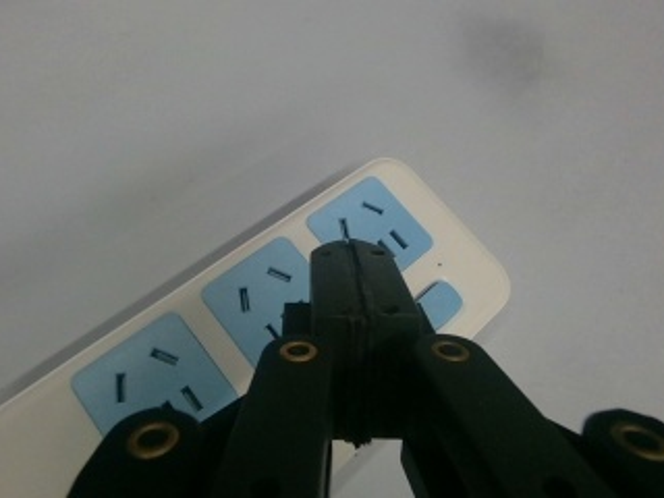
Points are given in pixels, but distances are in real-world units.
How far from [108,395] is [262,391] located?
78mm

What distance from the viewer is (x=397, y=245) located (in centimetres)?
15.6

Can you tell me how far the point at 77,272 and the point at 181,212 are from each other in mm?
44

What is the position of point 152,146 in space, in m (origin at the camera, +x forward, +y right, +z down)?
(0.183, -0.075, -0.043)

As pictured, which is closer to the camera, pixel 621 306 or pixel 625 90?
pixel 621 306

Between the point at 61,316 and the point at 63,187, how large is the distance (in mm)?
52

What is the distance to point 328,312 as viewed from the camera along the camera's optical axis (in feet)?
0.264

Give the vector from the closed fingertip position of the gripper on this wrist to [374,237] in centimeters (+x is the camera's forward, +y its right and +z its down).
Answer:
(4.2, 1.1, -1.0)

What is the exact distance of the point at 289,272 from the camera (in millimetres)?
143

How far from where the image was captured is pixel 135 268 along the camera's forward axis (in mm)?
162

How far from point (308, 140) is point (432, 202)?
0.067 meters

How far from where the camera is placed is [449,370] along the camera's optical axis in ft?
0.225

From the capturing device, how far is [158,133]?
18.6 cm

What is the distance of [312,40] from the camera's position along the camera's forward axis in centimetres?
22.5

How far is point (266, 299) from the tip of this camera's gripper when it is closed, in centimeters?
3.5

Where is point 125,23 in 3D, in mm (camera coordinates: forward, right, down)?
(205, -98, -107)

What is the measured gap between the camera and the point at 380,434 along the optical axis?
0.082 metres

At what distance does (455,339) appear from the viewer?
0.253 feet

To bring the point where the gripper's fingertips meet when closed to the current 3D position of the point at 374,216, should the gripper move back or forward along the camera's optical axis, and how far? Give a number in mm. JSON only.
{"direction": "forward", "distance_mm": 45}

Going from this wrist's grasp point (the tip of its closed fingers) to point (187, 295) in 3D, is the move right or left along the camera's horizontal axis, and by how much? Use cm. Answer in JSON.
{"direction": "left", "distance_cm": 4.7}

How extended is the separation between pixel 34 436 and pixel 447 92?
221 millimetres

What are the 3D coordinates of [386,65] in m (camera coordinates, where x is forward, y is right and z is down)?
(0.229, 0.028, -0.093)

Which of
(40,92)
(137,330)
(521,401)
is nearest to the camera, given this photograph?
(521,401)

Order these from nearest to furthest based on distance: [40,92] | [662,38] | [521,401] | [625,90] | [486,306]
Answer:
[521,401]
[486,306]
[40,92]
[625,90]
[662,38]

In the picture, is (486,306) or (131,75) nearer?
(486,306)

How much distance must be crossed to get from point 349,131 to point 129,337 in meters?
0.132

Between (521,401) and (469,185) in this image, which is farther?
(469,185)
